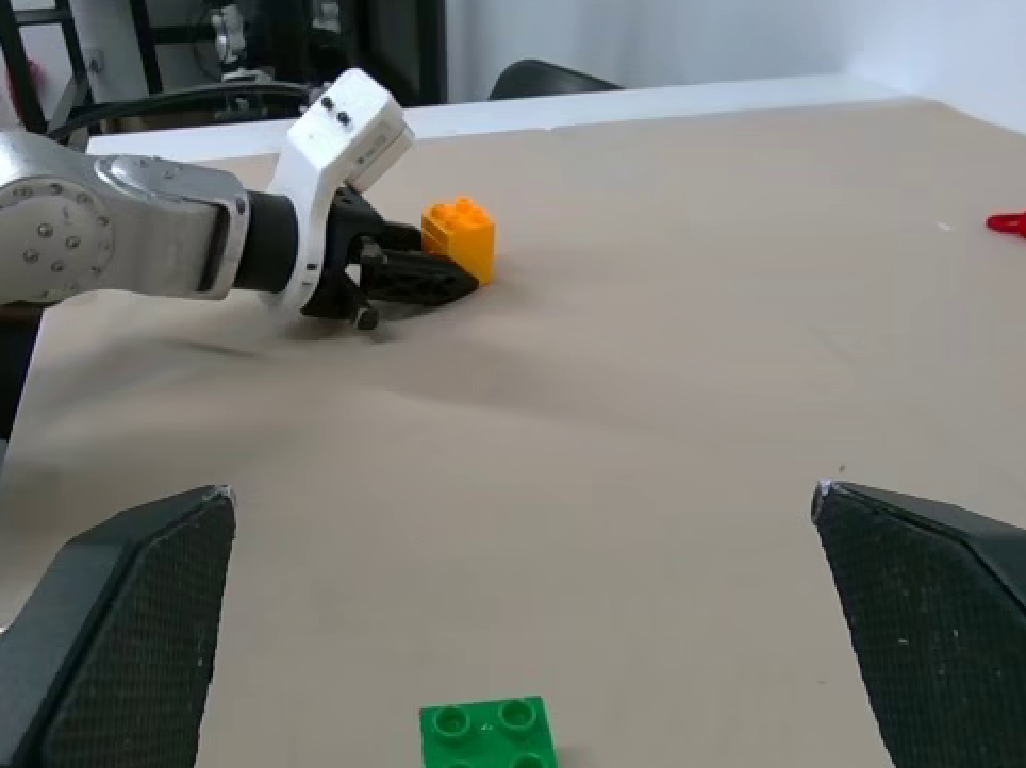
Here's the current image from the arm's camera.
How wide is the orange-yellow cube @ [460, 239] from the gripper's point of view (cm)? It measures about 4.0 cm.
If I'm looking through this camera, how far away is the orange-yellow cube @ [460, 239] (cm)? It's 46.1 cm away.
